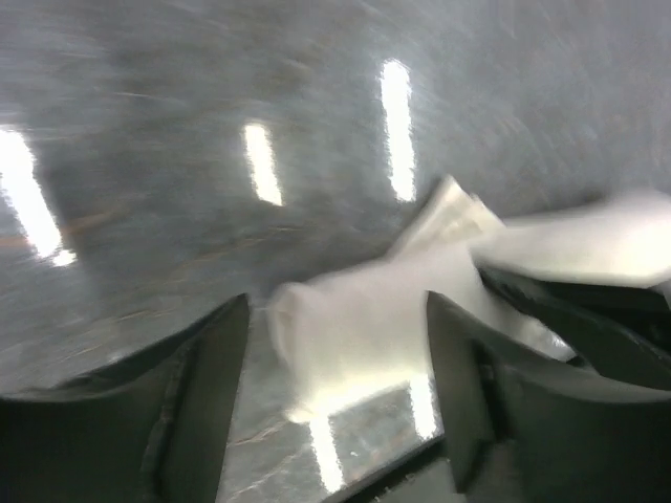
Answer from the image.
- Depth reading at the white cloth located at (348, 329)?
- 7.0 inches
